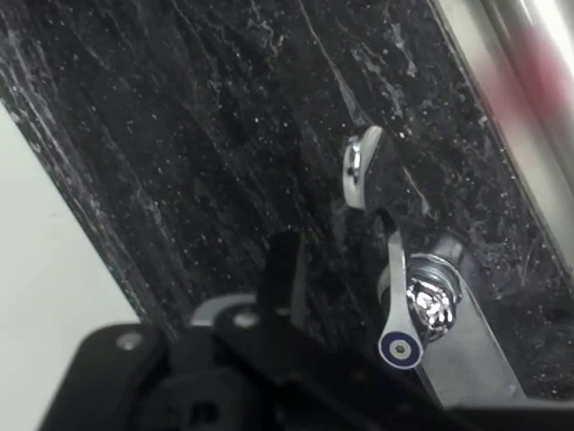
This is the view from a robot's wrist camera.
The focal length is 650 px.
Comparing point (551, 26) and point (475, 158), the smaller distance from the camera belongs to point (475, 158).
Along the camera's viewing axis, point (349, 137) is 0.31 metres out.
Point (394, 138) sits 0.30 metres from the camera.
